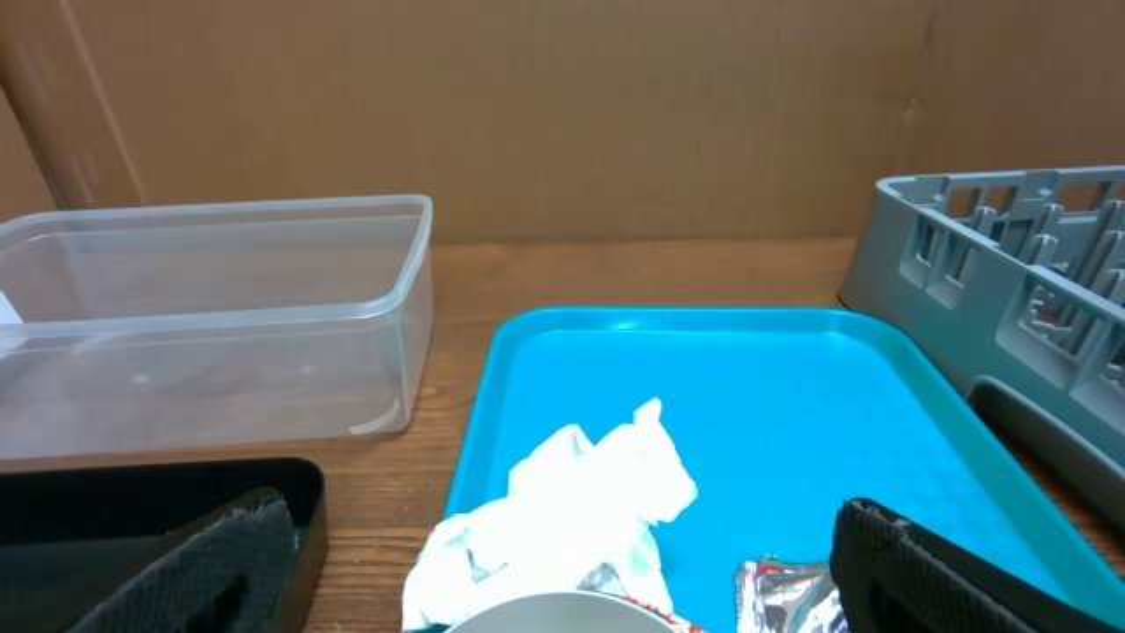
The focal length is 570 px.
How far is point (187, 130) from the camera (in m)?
0.594
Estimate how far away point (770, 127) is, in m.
0.569
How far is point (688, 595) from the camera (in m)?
0.260
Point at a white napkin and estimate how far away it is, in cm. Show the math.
Location: (559, 537)
Opposite edges: (443, 521), (690, 504)
Size in pixels = sqrt((690 - 443)**2 + (521 - 504)**2) = 248 px
True size ~ 11.1 cm
Depth = focal length * true size / size in pixels = 570 * 11.1 / 248 = 25.5 cm
